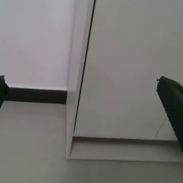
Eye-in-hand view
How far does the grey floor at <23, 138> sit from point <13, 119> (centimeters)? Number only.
9.8
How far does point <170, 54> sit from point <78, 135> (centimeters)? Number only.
34.9
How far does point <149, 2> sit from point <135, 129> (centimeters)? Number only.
38.6
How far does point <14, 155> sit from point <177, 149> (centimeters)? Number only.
62.3
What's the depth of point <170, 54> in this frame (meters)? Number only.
0.475
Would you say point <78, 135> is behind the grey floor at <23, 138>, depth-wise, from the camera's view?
No
